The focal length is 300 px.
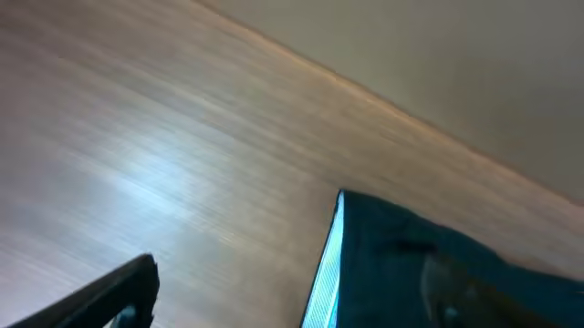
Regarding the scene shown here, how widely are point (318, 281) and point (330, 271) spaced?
0.012m

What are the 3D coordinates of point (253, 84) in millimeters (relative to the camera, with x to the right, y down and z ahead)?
(-38, -78, 286)

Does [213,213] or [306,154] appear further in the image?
[306,154]

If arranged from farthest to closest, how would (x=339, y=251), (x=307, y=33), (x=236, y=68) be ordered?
(x=236, y=68)
(x=307, y=33)
(x=339, y=251)

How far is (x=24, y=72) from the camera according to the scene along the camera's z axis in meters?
0.268

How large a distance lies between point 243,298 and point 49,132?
0.218 meters

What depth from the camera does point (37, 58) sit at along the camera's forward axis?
10.75 inches

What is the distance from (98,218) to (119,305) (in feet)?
0.651

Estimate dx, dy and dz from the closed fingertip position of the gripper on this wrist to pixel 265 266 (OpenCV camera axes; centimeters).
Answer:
(-2.1, 4.8, 14.3)

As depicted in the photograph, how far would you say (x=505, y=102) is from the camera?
223 mm

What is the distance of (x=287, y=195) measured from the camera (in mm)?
257

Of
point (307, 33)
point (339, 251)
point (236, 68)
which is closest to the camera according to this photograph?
point (339, 251)

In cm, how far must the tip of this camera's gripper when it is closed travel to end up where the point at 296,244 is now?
15.4

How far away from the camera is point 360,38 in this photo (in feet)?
0.792

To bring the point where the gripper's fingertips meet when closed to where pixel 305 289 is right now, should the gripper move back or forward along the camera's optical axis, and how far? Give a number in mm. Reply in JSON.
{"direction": "forward", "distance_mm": 140}

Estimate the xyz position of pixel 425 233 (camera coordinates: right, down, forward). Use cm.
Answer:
(11.4, 5.9, 25.4)

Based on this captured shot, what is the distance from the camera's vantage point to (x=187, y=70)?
284mm

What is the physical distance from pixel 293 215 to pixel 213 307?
0.094m

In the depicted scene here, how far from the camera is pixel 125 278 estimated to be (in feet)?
0.251

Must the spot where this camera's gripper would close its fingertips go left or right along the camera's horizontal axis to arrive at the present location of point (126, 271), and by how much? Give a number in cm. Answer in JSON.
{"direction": "left", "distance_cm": 4.4}

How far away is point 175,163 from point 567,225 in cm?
36.2

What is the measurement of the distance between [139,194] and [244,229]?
9.2 centimetres

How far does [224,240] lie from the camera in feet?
0.789

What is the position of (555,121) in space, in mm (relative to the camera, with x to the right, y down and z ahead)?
(193, -32, 215)

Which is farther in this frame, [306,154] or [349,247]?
[306,154]

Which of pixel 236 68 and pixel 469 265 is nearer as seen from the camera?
pixel 469 265

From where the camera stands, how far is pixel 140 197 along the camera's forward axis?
245 millimetres
